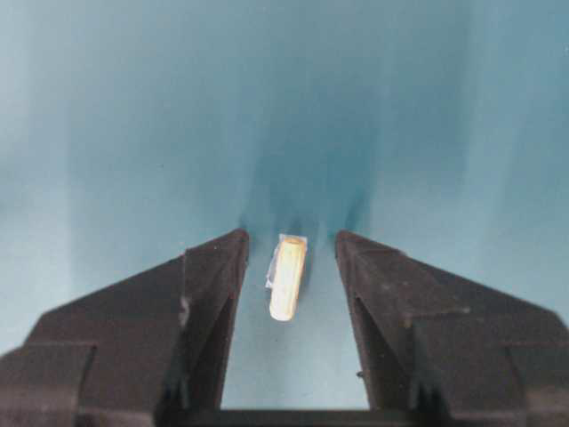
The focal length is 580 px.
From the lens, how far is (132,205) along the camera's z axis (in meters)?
0.15

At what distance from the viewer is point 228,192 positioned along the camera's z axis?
15.4cm

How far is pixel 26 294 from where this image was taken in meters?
0.16

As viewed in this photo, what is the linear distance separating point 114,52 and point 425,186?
8.7cm

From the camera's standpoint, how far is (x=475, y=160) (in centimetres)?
15.4

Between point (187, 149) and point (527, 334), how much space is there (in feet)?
0.32

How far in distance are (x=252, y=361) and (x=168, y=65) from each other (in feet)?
0.28

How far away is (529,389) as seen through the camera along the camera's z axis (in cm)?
7.2

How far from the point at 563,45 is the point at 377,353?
92 millimetres

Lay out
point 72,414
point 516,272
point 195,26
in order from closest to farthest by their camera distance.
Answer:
1. point 72,414
2. point 195,26
3. point 516,272

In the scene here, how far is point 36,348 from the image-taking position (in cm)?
7.7

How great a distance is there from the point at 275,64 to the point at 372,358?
75 millimetres

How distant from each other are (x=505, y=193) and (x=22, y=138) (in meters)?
0.13

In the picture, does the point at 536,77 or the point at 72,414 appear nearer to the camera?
the point at 72,414

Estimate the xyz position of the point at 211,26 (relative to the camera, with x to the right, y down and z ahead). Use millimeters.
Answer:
(-17, -48, 142)

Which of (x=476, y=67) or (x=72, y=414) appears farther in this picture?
(x=476, y=67)

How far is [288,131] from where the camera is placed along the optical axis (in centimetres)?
15.0

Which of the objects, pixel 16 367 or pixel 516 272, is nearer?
pixel 16 367

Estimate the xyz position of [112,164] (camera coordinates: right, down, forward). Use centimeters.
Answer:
(-4.4, -1.5, 15.1)

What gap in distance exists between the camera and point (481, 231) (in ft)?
0.52

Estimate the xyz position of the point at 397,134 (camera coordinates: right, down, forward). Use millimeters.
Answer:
(31, -23, 151)

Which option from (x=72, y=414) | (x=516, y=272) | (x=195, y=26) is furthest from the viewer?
(x=516, y=272)

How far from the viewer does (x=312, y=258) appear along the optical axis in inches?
6.28
